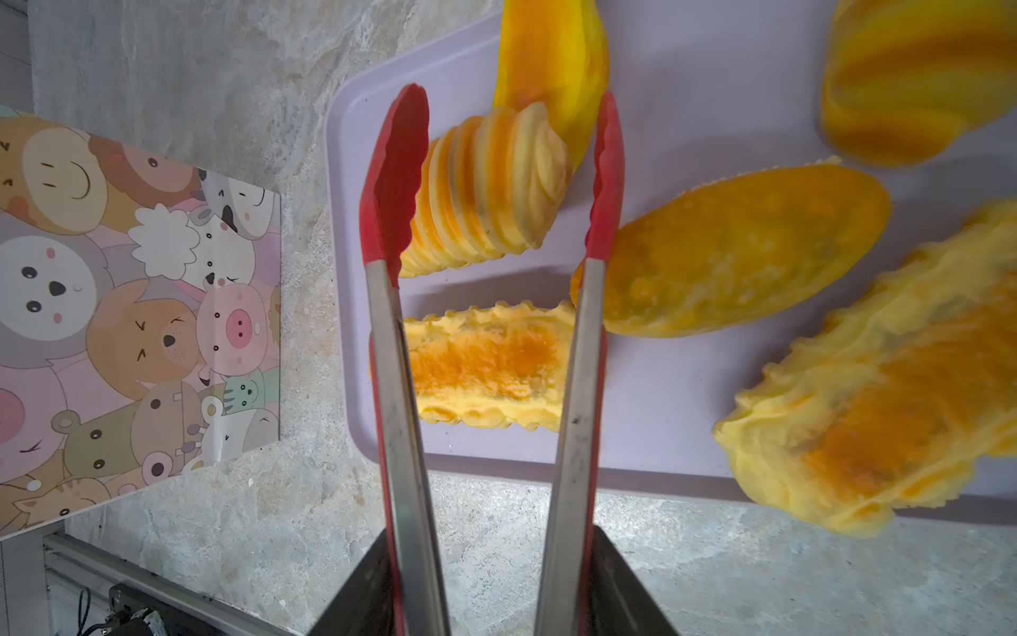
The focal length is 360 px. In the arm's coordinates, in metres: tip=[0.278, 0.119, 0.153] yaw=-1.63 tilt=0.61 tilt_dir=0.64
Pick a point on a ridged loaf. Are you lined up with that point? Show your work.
Ridged loaf: at (483, 192)
Going straight down, the gripper lands at: (485, 548)
Offset right in the picture ≈ -0.028 m
Offset up in the picture ≈ 0.113 m
Picture right, in the arm's axes = (cos(yaw), sin(yaw)) = (cos(-1.63), sin(-1.63)) = (-0.059, -0.998)
Picture up, in the arm's axes = (-sin(yaw), cos(yaw)) = (0.998, -0.059)
Move = offset right * picture right + offset up * picture up = -0.028 * (-0.059, -0.998) + 0.113 * (0.998, -0.059) = (0.114, 0.021) m
New position = tip + move = (0.278, 0.119) + (0.114, 0.021) = (0.392, 0.140) m
Distance to move = sqrt(0.114^2 + 0.021^2) = 0.116 m
Lined up (within 0.02 m)? 0.116 >= 0.02, so no
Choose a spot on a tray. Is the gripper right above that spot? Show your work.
Tray: at (715, 110)
Going straight down, the gripper lands at: (485, 548)
Offset right in the picture ≈ 0.072 m
Offset up in the picture ≈ 0.162 m
Picture right, in the arm's axes = (cos(yaw), sin(yaw)) = (cos(-1.63), sin(-1.63)) = (-0.059, -0.998)
Picture up, in the arm's axes = (-sin(yaw), cos(yaw)) = (0.998, -0.059)
Move = offset right * picture right + offset up * picture up = 0.072 * (-0.059, -0.998) + 0.162 * (0.998, -0.059) = (0.157, -0.081) m
New position = tip + move = (0.278, 0.119) + (0.157, -0.081) = (0.435, 0.038) m
Distance to move = sqrt(0.157^2 + (-0.081)^2) = 0.177 m
Lined up (within 0.02 m)? 0.177 >= 0.02, so no
